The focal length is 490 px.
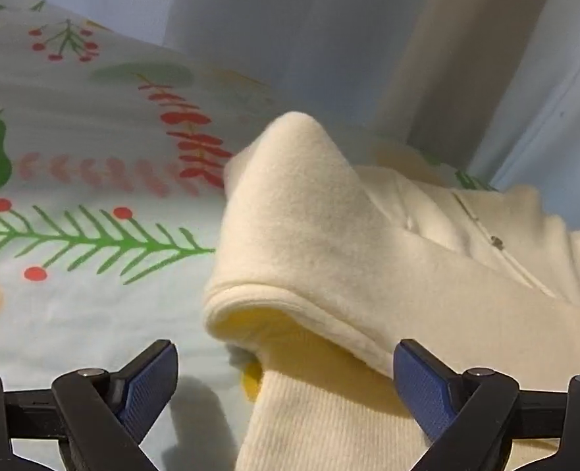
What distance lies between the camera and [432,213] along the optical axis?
1.002ft

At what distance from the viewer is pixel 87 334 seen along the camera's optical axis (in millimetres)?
168

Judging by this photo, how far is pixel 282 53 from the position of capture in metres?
0.427

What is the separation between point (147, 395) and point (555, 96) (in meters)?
0.420

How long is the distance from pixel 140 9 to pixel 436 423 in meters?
0.461

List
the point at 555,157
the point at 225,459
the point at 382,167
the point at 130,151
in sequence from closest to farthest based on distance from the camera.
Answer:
the point at 225,459, the point at 130,151, the point at 382,167, the point at 555,157

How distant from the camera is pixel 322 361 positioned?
172 mm

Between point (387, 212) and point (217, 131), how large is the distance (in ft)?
0.406

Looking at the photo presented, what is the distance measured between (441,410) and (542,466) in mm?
47

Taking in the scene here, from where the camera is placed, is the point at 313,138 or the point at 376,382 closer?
the point at 376,382

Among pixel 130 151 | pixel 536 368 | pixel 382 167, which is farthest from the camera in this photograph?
pixel 382 167

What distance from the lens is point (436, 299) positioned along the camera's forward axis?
0.650ft

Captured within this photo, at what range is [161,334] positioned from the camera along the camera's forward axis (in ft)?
0.593

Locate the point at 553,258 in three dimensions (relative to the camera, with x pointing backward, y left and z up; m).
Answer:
(-0.326, -0.194, -0.017)

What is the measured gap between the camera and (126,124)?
0.961ft

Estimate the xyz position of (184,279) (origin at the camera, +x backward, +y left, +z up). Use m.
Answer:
(-0.208, 0.046, -0.019)

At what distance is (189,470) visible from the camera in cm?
13.9

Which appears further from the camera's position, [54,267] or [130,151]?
[130,151]

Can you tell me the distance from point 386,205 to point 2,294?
0.216 meters

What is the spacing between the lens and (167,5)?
0.426 meters

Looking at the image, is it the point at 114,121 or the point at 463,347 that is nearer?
the point at 463,347

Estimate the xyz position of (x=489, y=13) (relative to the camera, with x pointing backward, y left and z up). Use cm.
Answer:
(-36.5, -17.1, 18.8)

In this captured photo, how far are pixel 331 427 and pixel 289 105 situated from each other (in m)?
0.288
